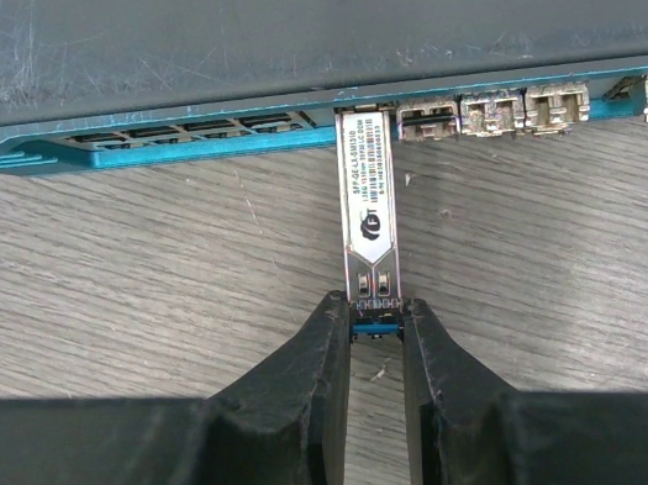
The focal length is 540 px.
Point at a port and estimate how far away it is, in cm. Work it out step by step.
Pixel: (557, 103)
Edges: (524, 112), (589, 105)
Size in pixels = √((589 - 524)² + (112 - 105)²) = 65 px
True size ≈ 1.4 cm
Depth = focal length × true size / size in pixels = 540 × 1.4 / 65 = 11.6 cm
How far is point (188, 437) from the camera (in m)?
0.04
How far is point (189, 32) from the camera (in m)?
0.11
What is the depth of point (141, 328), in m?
0.16
